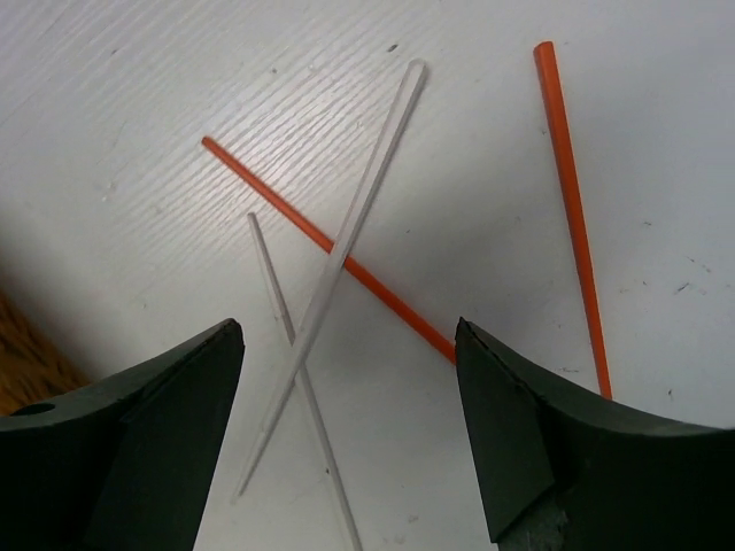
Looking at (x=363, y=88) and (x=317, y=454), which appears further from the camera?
(x=317, y=454)

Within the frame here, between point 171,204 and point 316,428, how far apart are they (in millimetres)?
129

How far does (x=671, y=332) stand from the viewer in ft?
0.71

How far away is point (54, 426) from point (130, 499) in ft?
0.08

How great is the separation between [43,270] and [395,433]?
7.47 inches

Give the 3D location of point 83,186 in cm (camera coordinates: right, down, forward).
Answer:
(-13.0, -4.4, 20.3)

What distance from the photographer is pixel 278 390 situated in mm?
225

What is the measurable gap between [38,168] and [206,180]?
76 mm

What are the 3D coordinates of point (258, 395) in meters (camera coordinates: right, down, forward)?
(-0.055, 0.057, 0.227)

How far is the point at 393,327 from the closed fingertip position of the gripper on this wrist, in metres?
0.07

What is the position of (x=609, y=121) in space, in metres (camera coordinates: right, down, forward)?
(0.105, -0.070, 0.194)

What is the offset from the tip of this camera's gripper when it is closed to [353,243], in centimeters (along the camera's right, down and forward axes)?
(-0.1, -3.4, 5.9)

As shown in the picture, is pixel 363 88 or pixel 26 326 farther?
pixel 26 326

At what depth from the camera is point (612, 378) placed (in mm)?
222

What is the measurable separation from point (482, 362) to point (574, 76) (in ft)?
0.47

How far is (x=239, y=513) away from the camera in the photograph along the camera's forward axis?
24.3 cm

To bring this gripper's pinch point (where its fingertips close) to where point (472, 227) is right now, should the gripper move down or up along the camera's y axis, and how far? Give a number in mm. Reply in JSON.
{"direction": "up", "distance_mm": 41}

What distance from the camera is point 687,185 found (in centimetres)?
20.0

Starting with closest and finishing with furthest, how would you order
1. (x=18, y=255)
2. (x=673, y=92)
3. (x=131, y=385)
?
1. (x=131, y=385)
2. (x=673, y=92)
3. (x=18, y=255)

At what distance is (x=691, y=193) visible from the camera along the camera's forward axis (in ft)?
0.66

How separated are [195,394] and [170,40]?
15.8 cm

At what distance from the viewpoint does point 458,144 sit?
0.647 feet

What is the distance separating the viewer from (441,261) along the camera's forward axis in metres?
0.21

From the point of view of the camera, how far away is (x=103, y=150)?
0.654 ft

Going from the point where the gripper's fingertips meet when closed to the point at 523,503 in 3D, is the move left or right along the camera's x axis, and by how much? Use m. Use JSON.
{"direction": "right", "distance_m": 0.037}

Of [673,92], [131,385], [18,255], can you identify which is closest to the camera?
[131,385]

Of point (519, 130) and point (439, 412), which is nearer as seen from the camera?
point (519, 130)
